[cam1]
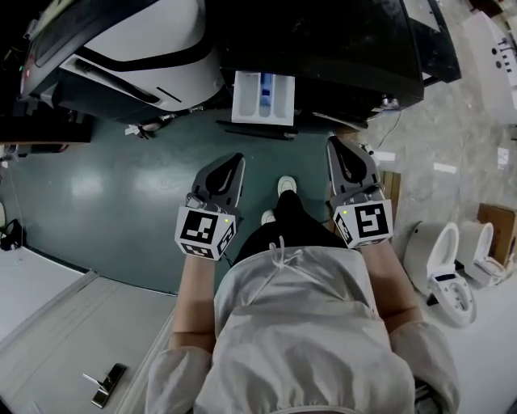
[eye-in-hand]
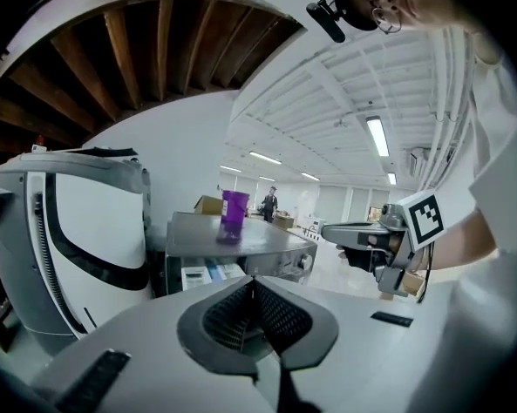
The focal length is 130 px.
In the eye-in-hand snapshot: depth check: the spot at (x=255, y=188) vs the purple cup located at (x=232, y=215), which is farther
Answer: the spot at (x=255, y=188)
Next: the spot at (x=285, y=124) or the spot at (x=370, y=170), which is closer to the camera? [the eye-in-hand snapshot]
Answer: the spot at (x=285, y=124)
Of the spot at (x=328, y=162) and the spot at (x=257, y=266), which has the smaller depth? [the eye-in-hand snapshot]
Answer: the spot at (x=257, y=266)
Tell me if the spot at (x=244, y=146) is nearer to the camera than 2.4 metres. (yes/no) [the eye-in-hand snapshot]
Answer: no
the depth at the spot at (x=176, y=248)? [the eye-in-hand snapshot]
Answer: approx. 0.29 metres
